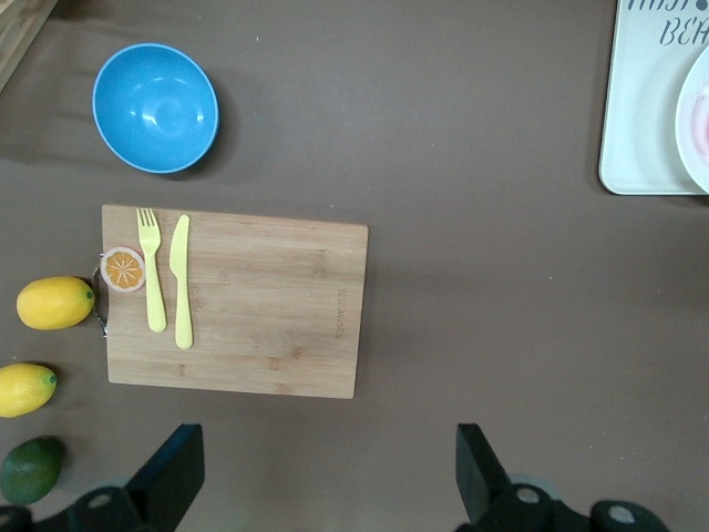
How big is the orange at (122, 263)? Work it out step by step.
Real size ~ 5.7 cm
Edges: (122, 247), (122, 292)
Size in pixels = 292 - 247 = 45 px
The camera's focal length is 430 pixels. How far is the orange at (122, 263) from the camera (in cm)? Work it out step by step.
Distance from the camera = focal length * real size / size in pixels = 430 * 5.7 / 45 = 54.5 cm
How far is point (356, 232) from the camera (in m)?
0.541
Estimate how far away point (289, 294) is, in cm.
55.5
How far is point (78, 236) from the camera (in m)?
0.545
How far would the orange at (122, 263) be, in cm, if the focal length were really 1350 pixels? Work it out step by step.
Distance from the camera = focal length * real size / size in pixels = 1350 * 5.7 / 45 = 171.0 cm
